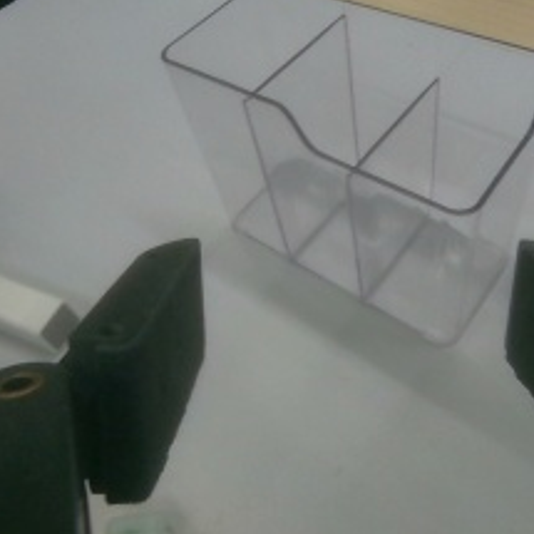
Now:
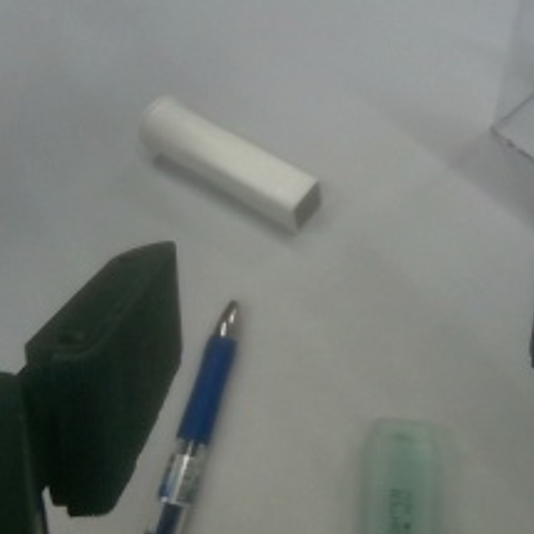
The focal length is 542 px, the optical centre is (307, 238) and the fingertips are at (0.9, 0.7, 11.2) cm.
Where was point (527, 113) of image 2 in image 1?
[259, 204]
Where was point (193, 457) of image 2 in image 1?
out of view
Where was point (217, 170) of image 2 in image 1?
out of view
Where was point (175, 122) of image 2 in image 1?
out of view
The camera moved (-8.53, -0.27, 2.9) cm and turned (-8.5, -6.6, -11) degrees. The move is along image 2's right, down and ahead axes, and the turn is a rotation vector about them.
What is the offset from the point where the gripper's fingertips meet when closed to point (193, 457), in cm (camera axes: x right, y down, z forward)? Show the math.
Same point in image 1: out of view, so can't triangulate
Depth ≈ 18.4 cm
Right of the camera = (x − centre x) × depth / focal length = (193 − 307) × 18.4 / 542 = -3.9 cm
Down from the camera = (y − centre y) × depth / focal length = (457 − 238) × 18.4 / 542 = 7.4 cm
Offset = (right, down, depth) − fingertips = (-3.9, 7.4, 18.4) − (0.9, 0.7, 11.2) = (-4.8, 6.7, 7.2) cm
Between the fingers? no
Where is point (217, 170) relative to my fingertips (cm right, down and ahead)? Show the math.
Same point in image 1: out of view, so can't triangulate
Depth ≈ 23.3 cm
Right of the camera = (x − centre x) × depth / focal length = (217 − 307) × 23.3 / 542 = -3.9 cm
Down from the camera = (y − centre y) × depth / focal length = (170 − 238) × 23.3 / 542 = -2.9 cm
Offset = (right, down, depth) − fingertips = (-3.9, -2.9, 23.3) − (0.9, 0.7, 11.2) = (-4.8, -3.6, 12.1) cm
Between the fingers? no
